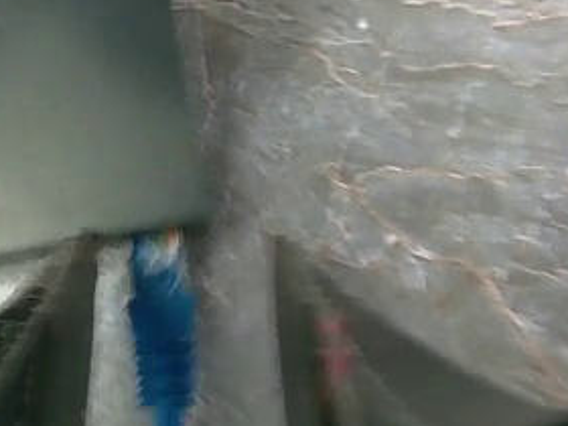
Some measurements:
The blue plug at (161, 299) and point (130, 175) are 28 mm apart.
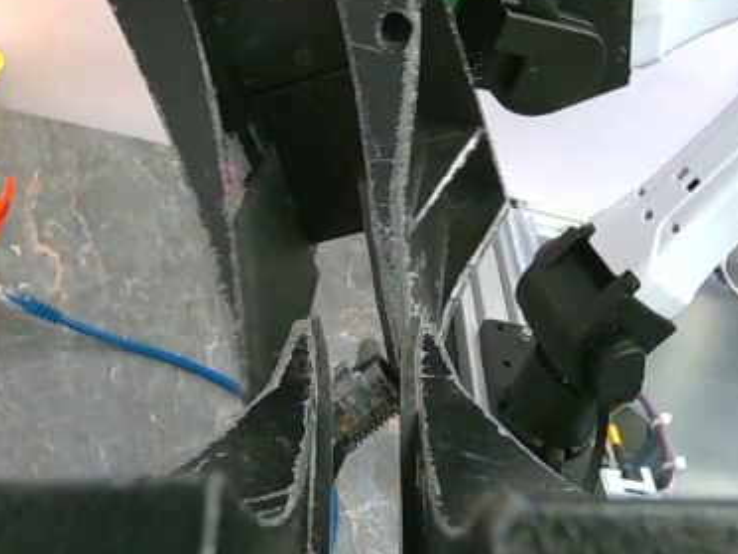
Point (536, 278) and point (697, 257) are 95 mm apart.
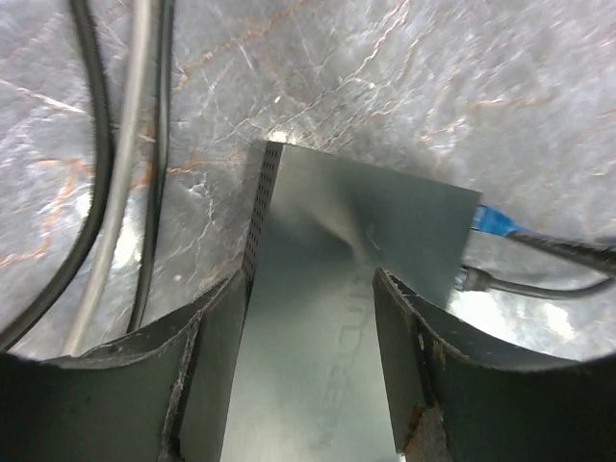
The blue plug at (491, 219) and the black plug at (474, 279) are 32 mm apart.
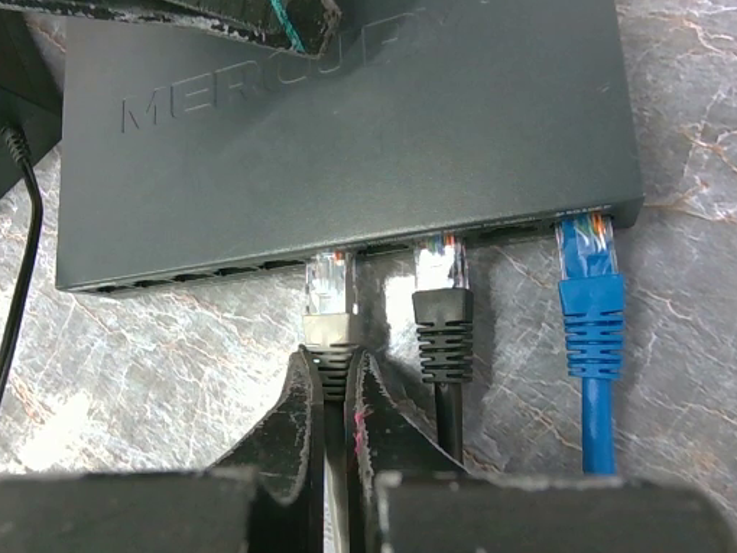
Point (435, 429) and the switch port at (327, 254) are 52 mm apart.
